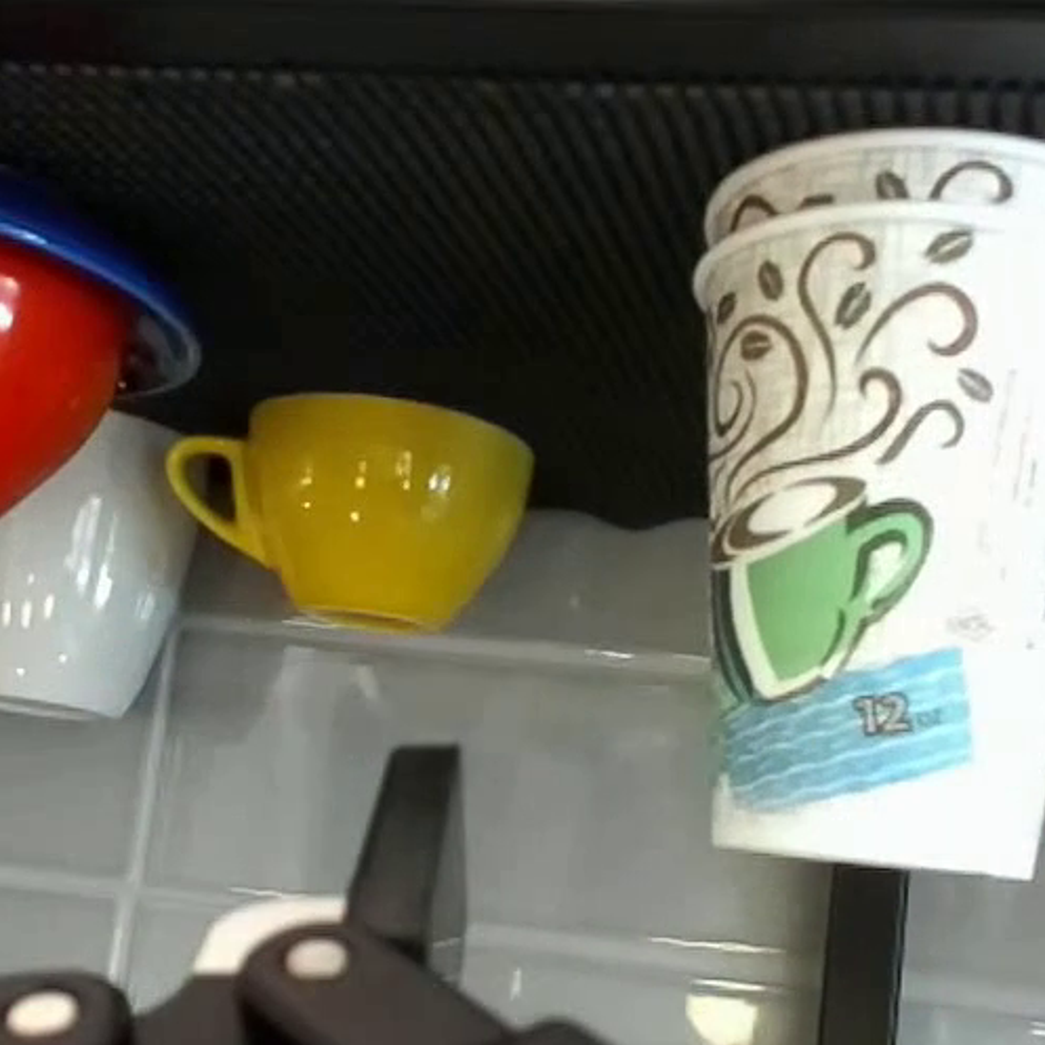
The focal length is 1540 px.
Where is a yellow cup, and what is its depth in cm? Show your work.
Position in the image: (375, 478)
Endpoints: (166, 470), (510, 539)
Size in the image = sqrt((510 - 166)**2 + (539 - 470)**2) = 351 px
True size ~ 11.3 cm
Depth = focal length * true size / size in the image = 1540 * 11.3 / 351 = 49.6 cm
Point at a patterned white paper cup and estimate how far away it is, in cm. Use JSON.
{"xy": [964, 167], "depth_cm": 26.4}
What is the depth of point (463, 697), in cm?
56.7
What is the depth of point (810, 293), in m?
0.27
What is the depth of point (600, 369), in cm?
41.2
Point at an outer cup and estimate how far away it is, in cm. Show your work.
Position in the image: (915, 324)
Endpoints: (870, 860), (930, 207)
Size in the image = sqrt((930 - 870)**2 + (860 - 207)**2) = 656 px
True size ~ 11.4 cm
Depth = focal length * true size / size in the image = 1540 * 11.4 / 656 = 26.8 cm
